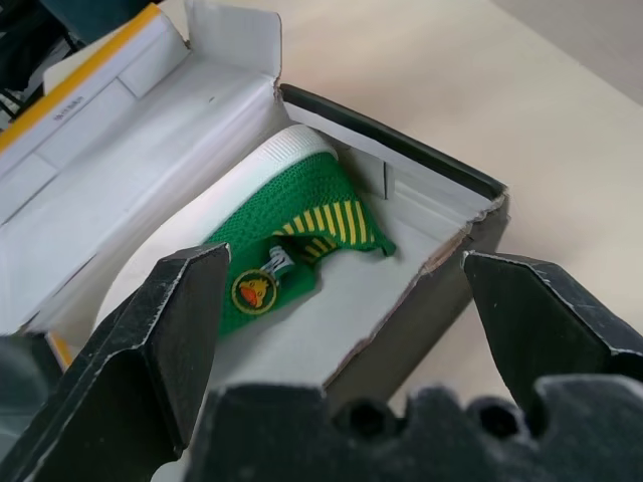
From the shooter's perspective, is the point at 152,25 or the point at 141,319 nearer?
the point at 141,319

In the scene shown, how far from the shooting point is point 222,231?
0.186 metres

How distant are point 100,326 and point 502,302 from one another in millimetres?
77

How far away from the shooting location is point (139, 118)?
240 millimetres

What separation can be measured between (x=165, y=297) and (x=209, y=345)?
0.021 meters

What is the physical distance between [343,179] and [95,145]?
15.6 cm

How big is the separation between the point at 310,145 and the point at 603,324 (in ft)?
0.517

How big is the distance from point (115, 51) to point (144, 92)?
0.093ft

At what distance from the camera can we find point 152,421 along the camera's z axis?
2.46 inches

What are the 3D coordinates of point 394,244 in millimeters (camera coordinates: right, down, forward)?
(43, 2, 219)

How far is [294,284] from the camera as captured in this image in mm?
219

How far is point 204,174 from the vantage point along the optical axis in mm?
211

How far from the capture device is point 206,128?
0.211 metres

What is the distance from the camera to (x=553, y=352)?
68 mm

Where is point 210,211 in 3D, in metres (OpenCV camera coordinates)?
(-0.049, -0.014, 0.185)

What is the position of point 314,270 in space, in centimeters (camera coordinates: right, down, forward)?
(-0.1, 1.7, 22.7)

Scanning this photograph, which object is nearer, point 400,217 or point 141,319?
point 141,319

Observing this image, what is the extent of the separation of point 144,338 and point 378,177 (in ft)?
0.568

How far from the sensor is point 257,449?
45mm

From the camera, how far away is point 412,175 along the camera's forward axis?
7.13 inches

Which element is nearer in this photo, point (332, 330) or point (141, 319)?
point (141, 319)
